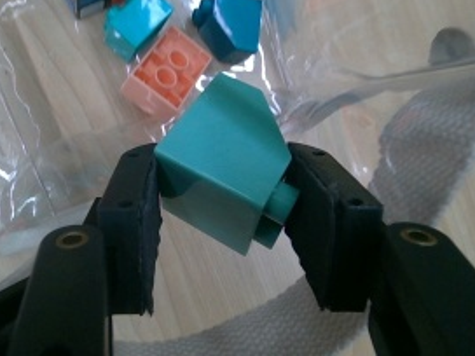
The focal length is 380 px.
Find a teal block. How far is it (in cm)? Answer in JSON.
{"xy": [137, 20], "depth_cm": 19.5}
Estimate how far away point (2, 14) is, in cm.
20.9
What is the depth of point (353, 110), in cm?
27.2
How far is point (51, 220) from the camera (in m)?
0.21
